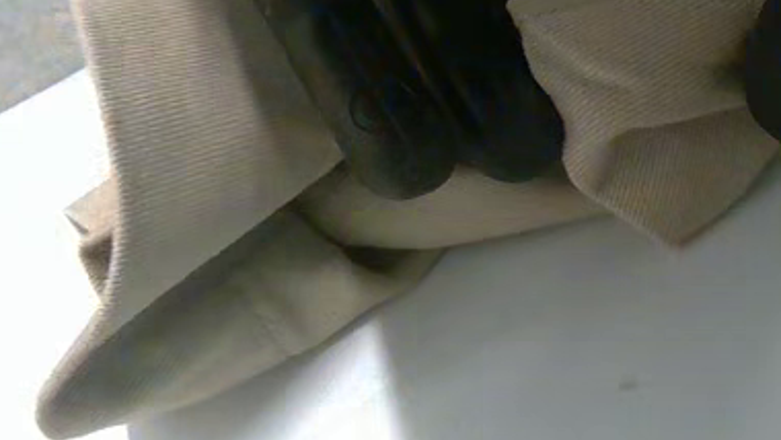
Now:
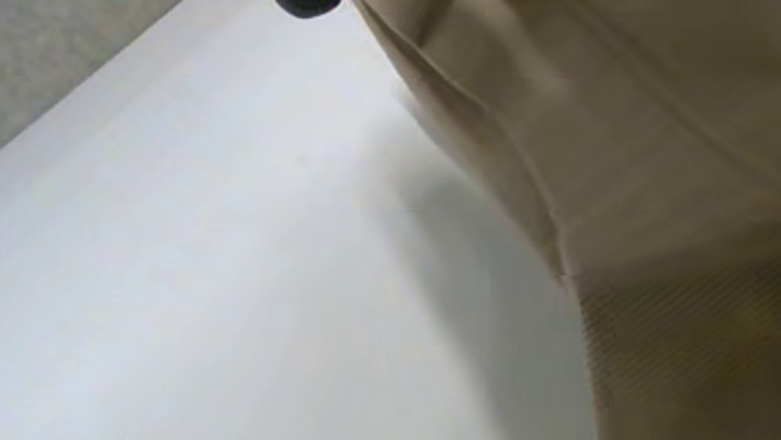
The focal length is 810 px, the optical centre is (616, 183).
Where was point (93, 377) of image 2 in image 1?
out of view
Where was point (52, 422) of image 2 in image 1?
out of view
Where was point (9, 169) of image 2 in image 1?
out of view
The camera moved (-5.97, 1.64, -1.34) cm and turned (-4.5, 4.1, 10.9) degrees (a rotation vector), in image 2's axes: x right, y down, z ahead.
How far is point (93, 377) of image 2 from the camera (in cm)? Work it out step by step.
Match in image 1: out of view, so can't triangulate
Depth ~ 22.6 cm
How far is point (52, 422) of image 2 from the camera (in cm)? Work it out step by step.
Match in image 1: out of view, so can't triangulate
Depth ~ 22.0 cm
